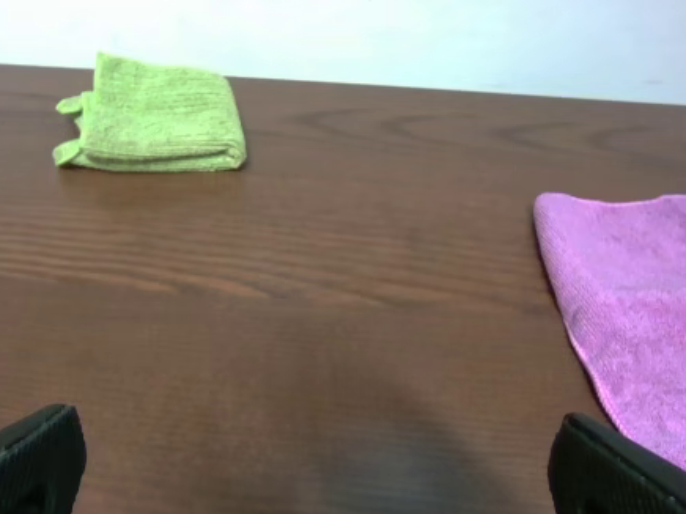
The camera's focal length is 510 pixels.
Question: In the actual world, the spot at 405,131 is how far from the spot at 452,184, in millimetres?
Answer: 98 millimetres

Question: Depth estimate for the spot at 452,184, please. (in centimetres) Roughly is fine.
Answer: 44 centimetres

